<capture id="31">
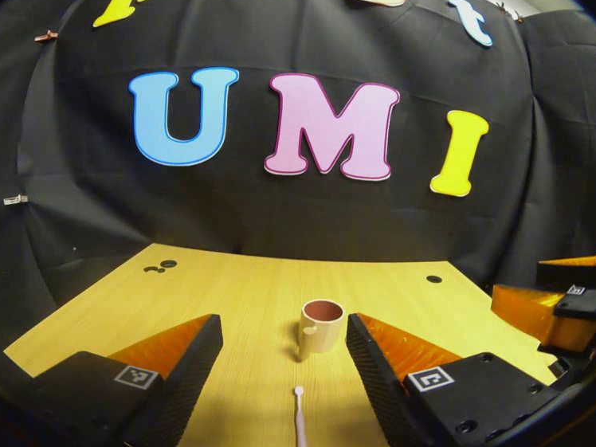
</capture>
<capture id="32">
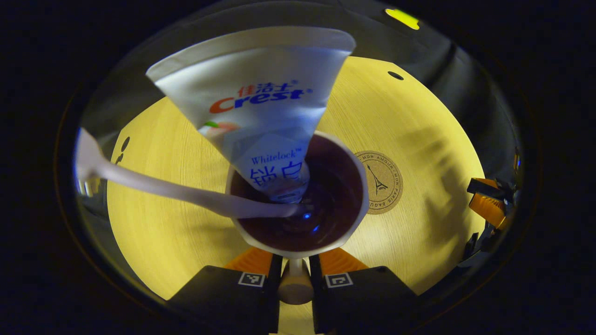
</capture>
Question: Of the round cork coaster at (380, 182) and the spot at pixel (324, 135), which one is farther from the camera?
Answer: The round cork coaster at (380, 182).

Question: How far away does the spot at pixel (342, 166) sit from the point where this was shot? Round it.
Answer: 9 centimeters.

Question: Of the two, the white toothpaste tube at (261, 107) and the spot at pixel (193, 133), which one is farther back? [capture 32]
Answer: The spot at pixel (193, 133).

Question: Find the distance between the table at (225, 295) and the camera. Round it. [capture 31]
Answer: 59 centimeters.

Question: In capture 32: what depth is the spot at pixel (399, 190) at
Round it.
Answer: 17 centimeters.

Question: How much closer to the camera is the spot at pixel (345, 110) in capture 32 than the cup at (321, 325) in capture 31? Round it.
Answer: 19 centimeters.

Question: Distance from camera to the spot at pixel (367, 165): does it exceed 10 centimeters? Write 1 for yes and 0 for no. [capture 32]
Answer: 1

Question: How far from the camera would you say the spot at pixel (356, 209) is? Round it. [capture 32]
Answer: 8 centimeters.

